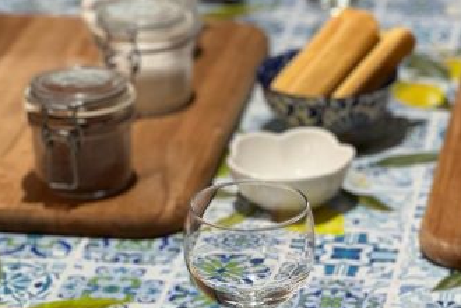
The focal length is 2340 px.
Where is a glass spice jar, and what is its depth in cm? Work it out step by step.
Pixel: (81, 130)
Edge pixels: (71, 67), (94, 198)
Apparent span = √((94 - 71)² + (198 - 67)²) = 133 px
True span ≈ 10.3 cm
Distance from the camera = focal length × true span / apparent span = 2340 × 10.3 / 133 = 181.2 cm
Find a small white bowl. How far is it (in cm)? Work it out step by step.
Pixel: (294, 160)
Edge pixels: (229, 153), (348, 167)
Apparent span = √((348 - 229)² + (167 - 153)²) = 120 px
True span ≈ 9.6 cm
Distance from the camera = focal length × true span / apparent span = 2340 × 9.6 / 120 = 187.2 cm
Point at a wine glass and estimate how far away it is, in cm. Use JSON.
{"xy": [252, 255], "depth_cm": 152.9}
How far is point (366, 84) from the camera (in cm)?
194.9
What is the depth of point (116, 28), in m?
1.98
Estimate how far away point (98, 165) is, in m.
1.84
